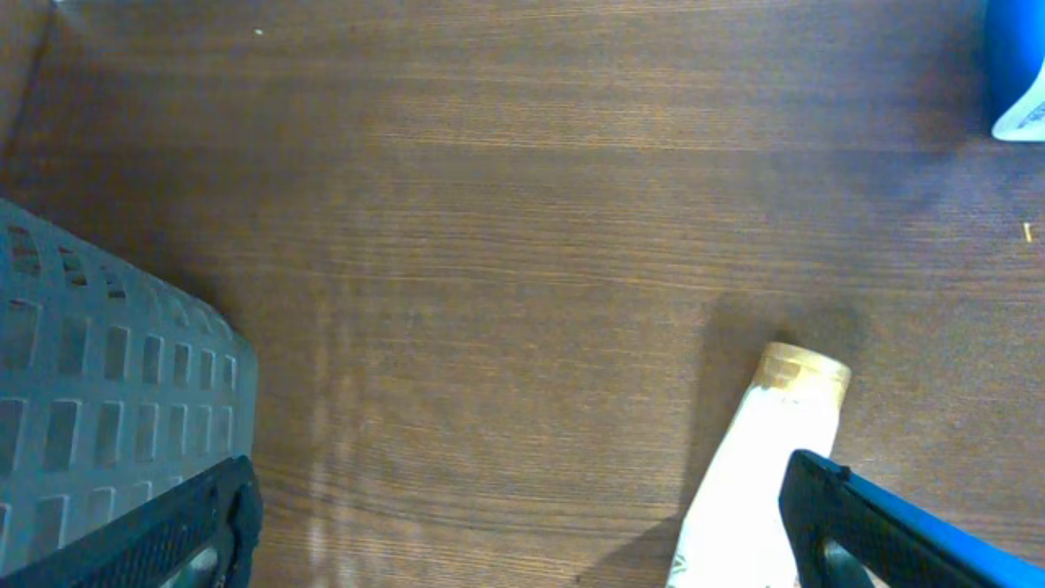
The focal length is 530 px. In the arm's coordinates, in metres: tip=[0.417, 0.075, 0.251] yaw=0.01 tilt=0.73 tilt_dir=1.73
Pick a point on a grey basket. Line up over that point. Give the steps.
Grey basket: pixel (128, 366)
Spot straight below the gripper: (572, 451)
Offset right in the image: about -0.201 m
Offset up in the image: about 0.038 m
Image right, in the arm's axes = (cos(yaw), sin(yaw)) = (cos(0.01), sin(0.01)) = (1.000, 0.010)
Image up, in the arm's axes = (-sin(yaw), cos(yaw)) = (-0.010, 1.000)
Move = offset right * image right + offset up * image up = -0.201 * (1.000, 0.010) + 0.038 * (-0.010, 1.000) = (-0.201, 0.036) m
Goal = tip + move = (0.417, 0.075) + (-0.201, 0.036) = (0.216, 0.111) m
Length of the move = sqrt((-0.201)^2 + 0.036^2) = 0.204 m
Lined up to begin with (within 0.02 m)? 0.204 >= 0.02, so no
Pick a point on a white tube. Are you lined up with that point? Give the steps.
White tube: pixel (735, 547)
Spot straight below the gripper: (572, 451)
Offset right in the image: about 0.092 m
Offset up in the image: about -0.051 m
Image right, in the arm's axes = (cos(yaw), sin(yaw)) = (cos(0.01), sin(0.01)) = (1.000, 0.010)
Image up, in the arm's axes = (-sin(yaw), cos(yaw)) = (-0.010, 1.000)
Move = offset right * image right + offset up * image up = 0.092 * (1.000, 0.010) + (-0.051) * (-0.010, 1.000) = (0.093, -0.050) m
Goal = tip + move = (0.417, 0.075) + (0.093, -0.050) = (0.510, 0.025) m
Length of the move = sqrt(0.093^2 + (-0.050)^2) = 0.106 m
Lined up (within 0.02 m)? 0.106 >= 0.02, so no
